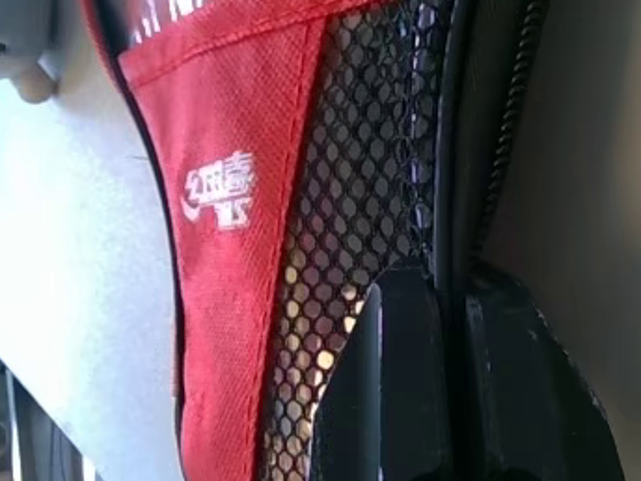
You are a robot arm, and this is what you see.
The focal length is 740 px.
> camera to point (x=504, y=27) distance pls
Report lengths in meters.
Somewhere near 0.106 meters.
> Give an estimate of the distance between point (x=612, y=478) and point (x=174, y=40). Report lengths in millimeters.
Straight line: 148 millimeters.
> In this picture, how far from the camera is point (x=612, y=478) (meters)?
Depth: 0.076 meters.
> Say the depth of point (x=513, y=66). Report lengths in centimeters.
I'd estimate 10.9 centimeters.
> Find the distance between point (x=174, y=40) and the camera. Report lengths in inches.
Maybe 7.3 inches.
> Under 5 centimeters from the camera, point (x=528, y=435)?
No.
